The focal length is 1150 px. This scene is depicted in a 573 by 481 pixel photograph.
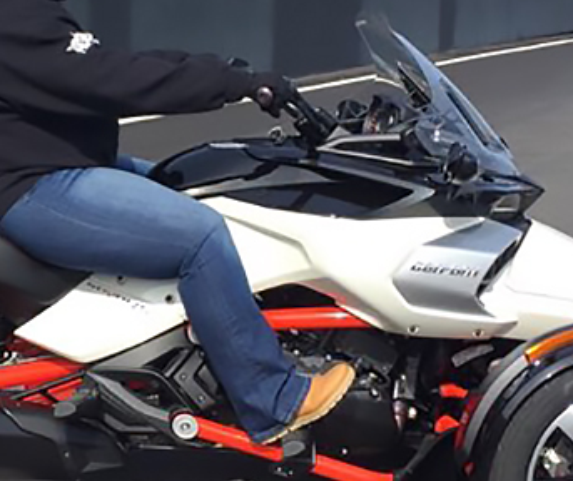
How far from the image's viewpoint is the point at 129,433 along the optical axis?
10.8ft

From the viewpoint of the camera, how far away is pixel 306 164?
325cm

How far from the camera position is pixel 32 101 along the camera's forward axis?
3.07 meters

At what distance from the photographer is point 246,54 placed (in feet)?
48.5

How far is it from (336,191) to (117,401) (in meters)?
0.85

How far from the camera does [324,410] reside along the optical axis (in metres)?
3.19

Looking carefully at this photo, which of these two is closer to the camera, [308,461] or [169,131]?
[308,461]

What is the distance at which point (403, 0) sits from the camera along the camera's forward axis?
18461 millimetres

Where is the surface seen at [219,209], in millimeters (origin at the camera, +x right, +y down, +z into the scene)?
(-189, -88, 3246)

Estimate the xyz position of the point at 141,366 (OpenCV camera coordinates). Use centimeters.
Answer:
(-41, 36, 325)

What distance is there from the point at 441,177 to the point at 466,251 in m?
0.23

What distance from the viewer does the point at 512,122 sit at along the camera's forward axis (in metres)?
12.1

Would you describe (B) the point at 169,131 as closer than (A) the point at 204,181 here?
No

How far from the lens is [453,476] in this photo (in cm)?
352

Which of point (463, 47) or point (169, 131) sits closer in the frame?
point (169, 131)

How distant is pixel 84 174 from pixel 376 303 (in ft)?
2.88

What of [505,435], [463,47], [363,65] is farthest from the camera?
[463,47]

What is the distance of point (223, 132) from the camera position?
34.7 ft

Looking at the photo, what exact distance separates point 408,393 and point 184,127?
7672 millimetres

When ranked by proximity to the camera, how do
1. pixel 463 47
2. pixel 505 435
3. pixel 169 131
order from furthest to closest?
pixel 463 47
pixel 169 131
pixel 505 435

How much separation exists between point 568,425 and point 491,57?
1704cm

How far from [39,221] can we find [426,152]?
3.48 ft

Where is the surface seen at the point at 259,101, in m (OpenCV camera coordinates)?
(-0.07, -0.36, 2.95)
